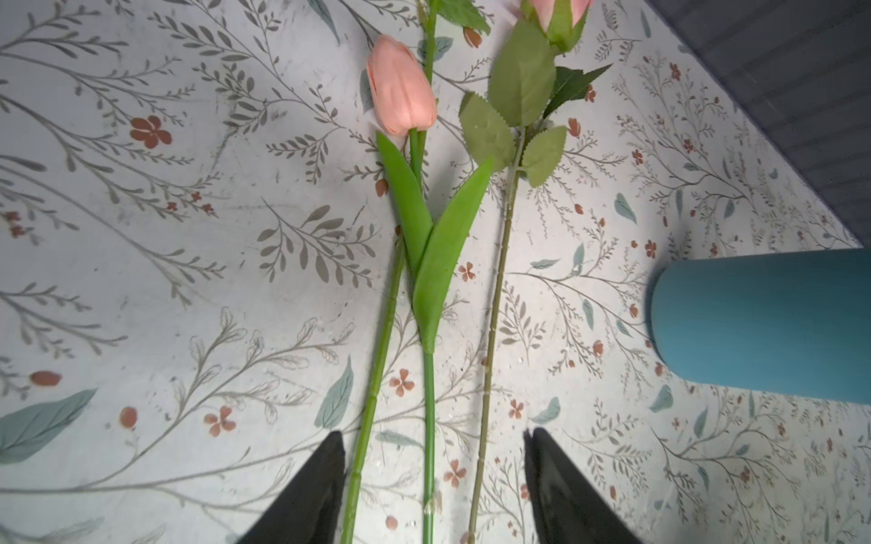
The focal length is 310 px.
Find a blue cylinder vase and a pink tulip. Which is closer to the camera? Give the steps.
Blue cylinder vase: pixel (763, 324), depth ≈ 19.9 cm
Pink tulip: pixel (400, 90), depth ≈ 15.9 cm
Comparison: 15.9 < 19.9
Answer: pink tulip
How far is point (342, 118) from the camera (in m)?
0.176
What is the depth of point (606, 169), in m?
0.266
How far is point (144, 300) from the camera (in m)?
0.133
